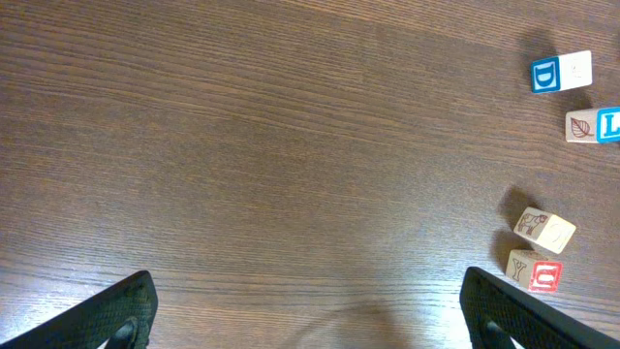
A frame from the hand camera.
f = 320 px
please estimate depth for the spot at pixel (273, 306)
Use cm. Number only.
30.3
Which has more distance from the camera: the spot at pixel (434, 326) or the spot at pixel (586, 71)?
spot at pixel (434, 326)
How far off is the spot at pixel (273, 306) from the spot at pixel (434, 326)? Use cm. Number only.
17.0
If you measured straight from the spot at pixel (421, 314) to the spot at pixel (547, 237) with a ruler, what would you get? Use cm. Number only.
14.2
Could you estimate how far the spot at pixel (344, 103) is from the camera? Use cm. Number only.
28.4
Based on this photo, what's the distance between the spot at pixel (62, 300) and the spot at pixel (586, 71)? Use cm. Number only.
50.7
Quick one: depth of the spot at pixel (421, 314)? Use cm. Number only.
32.4
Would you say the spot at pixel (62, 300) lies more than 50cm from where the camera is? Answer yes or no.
no
